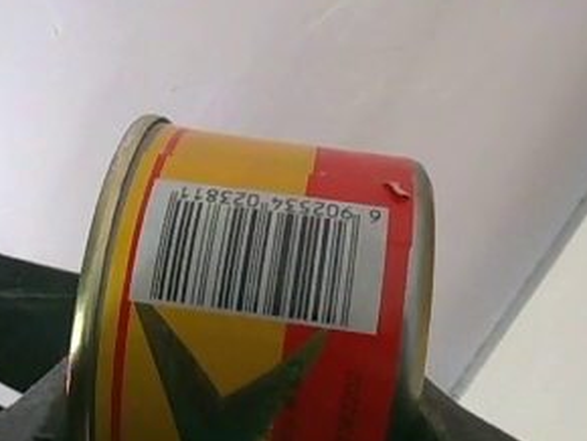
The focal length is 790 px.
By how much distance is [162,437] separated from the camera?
0.100m

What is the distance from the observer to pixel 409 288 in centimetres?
10.3

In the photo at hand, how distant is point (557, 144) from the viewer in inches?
29.07

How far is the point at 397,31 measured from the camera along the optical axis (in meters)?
0.656

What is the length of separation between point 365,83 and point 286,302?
582mm

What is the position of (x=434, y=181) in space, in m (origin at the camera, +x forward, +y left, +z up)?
(0.718, -0.125, 0.034)

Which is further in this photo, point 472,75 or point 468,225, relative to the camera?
point 468,225

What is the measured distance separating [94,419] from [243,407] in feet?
0.074

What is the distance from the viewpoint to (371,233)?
105mm

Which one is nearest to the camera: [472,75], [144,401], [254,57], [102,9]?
[144,401]

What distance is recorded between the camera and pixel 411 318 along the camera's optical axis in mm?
102

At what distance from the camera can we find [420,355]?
0.336ft

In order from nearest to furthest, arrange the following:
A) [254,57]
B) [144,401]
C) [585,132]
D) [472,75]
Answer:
[144,401] < [254,57] < [472,75] < [585,132]

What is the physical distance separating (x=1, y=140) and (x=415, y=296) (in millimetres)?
554

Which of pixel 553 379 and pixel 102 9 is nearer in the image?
pixel 102 9

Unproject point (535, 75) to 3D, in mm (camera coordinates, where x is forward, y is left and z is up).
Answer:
(705, -209, 124)

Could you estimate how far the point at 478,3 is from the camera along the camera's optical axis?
66.5 centimetres

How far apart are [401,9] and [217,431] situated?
1.940 ft

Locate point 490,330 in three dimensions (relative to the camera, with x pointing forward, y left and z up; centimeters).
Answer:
(79.2, -19.5, -11.0)

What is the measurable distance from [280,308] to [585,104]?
0.692 metres

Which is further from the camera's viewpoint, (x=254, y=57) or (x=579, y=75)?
(x=579, y=75)

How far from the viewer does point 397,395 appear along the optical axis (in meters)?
0.100
